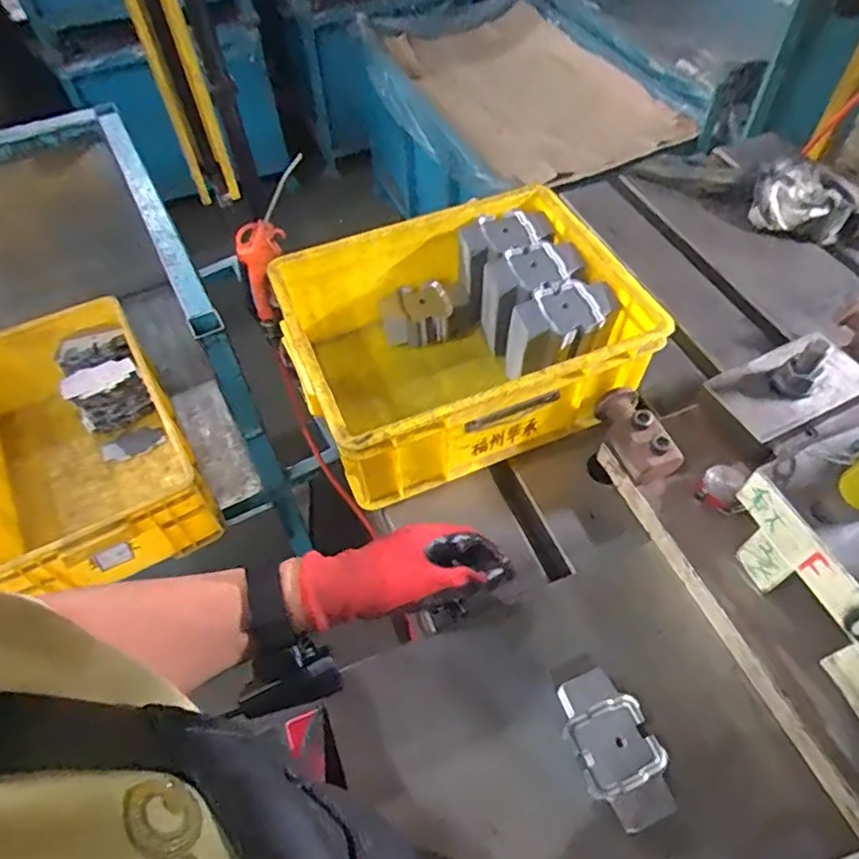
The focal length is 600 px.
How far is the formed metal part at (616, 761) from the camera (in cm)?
45.7
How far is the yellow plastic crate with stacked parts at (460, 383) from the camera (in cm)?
65.2
